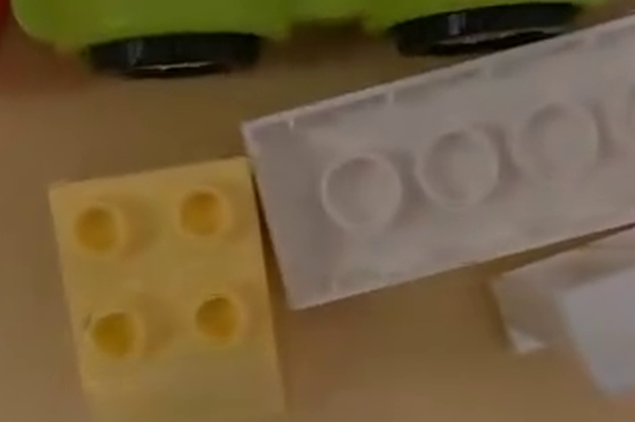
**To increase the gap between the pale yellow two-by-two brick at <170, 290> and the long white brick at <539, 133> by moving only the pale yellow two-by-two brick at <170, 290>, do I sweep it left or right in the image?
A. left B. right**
A

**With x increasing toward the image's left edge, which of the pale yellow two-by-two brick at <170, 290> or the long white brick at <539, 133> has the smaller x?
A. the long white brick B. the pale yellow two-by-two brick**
A

